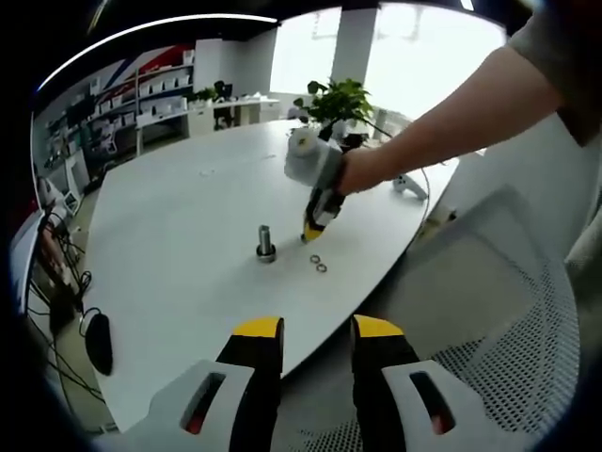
Question: Hey, which is nearer the camera, the spot at pixel <342, 295> or the spot at pixel <174, 104>?
a) the spot at pixel <174, 104>
b) the spot at pixel <342, 295>
Answer: b

Question: Is the spot at pixel <407, 315> at less than 600 mm from the camera?
a) Yes
b) No
Answer: a

Question: Is distance camera to the spot at pixel <216, 110> smaller than 1300 mm?
a) No
b) Yes
Answer: a

Question: What is the distance between the camera and the spot at pixel <442, 152>?
a) 187 mm
b) 762 mm
c) 1540 mm
d) 377 mm
Answer: a

Question: Determine whether the spot at pixel <261, 123> is positioned farther from the camera than the spot at pixel <436, 273>.
a) No
b) Yes
Answer: b

